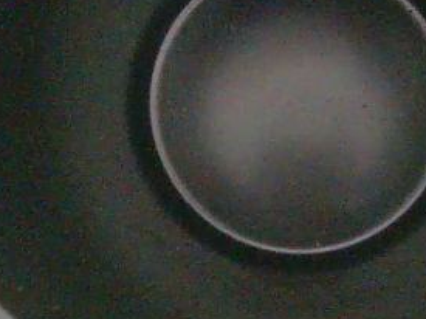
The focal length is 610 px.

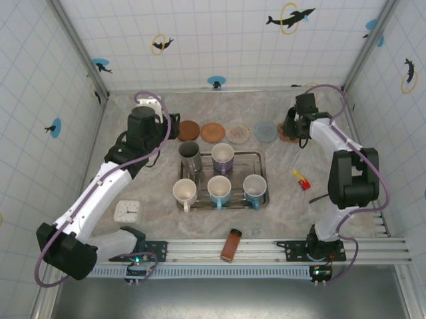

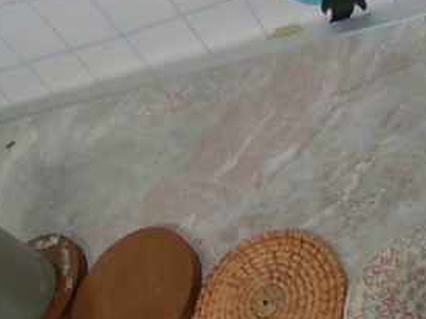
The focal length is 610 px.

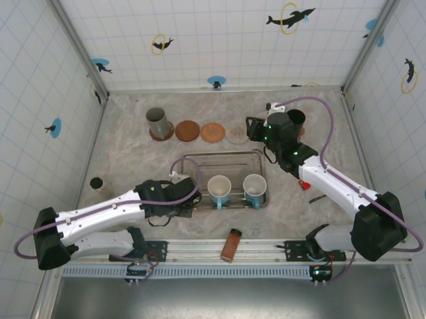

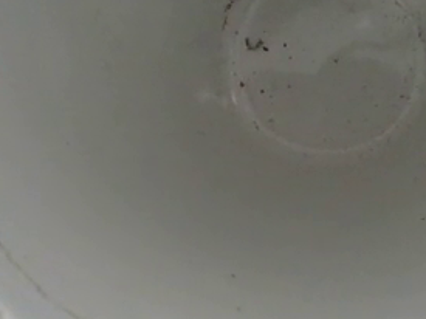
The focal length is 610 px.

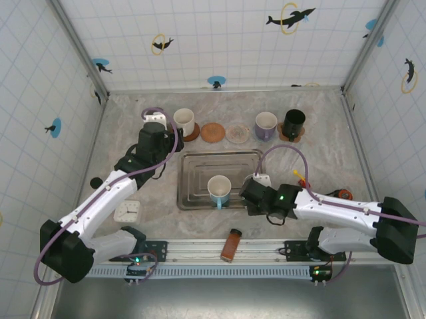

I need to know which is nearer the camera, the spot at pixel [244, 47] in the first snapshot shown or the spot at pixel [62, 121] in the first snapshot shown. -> spot at pixel [62, 121] in the first snapshot shown
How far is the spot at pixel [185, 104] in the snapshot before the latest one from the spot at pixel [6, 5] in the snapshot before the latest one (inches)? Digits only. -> 1.8
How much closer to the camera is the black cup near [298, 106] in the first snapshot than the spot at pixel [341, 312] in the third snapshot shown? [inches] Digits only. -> 9.0
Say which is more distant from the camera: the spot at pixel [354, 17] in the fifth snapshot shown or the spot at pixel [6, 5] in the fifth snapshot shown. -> spot at pixel [354, 17] in the fifth snapshot shown
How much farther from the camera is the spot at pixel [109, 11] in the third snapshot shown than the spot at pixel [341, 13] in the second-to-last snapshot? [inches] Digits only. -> 19.0
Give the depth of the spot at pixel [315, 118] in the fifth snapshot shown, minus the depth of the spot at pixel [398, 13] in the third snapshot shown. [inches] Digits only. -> -14.7
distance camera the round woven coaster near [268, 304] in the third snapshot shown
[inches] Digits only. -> 15.2
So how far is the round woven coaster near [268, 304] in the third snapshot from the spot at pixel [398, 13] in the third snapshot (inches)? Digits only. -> 11.3
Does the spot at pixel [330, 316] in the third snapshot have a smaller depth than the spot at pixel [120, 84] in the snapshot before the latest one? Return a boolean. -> False
